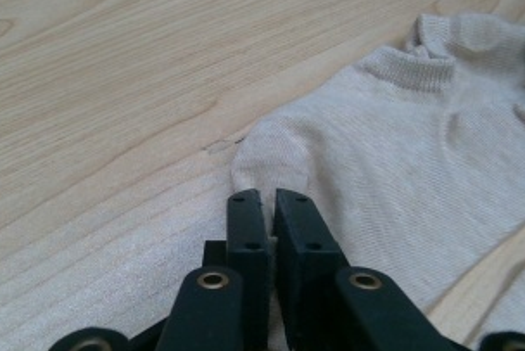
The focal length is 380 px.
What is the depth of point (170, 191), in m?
0.12
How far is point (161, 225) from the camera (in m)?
0.12
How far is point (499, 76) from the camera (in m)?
0.15
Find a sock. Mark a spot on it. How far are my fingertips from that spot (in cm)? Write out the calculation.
Where the fingertips would meet: at (261, 225), depth ~ 11.4 cm
Sock: at (429, 147), depth ~ 12.3 cm
Ahead = object depth - fingertip depth = 12.3 - 11.4 = 0.9 cm
Right of the fingertips ~ 5.6 cm
Down from the fingertips ~ -2.5 cm
Straight-line distance = sqrt(ahead**2 + right**2 + down**2) = sqrt(0.9**2 + 5.6**2 + (-2.5)**2) = 6.2 cm
